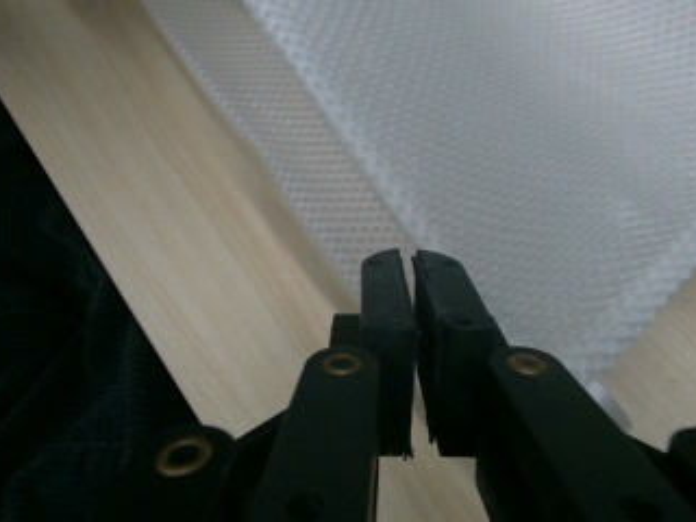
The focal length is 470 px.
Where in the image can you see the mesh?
(516,131)

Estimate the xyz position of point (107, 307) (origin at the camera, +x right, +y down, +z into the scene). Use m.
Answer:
(-0.103, 0.020, 0.206)

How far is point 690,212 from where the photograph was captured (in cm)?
15.5

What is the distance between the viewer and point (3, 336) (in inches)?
8.00

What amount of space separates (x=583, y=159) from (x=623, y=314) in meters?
0.057

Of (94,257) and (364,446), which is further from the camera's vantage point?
(94,257)

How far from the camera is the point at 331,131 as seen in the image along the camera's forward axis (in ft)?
0.575

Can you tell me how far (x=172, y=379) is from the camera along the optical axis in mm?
183

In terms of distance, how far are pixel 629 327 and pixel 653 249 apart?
0.096ft

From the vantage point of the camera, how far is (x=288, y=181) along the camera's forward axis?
0.603 feet

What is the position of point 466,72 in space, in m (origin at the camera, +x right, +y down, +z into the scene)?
(0.045, -0.072, 0.178)

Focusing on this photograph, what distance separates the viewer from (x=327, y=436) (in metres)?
0.056

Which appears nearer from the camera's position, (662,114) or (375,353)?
(375,353)

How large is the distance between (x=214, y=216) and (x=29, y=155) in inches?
4.29

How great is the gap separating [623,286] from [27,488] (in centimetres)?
22.7

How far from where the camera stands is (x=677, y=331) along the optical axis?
151 mm

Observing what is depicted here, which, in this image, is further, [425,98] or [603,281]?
[425,98]

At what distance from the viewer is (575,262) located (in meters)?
0.155
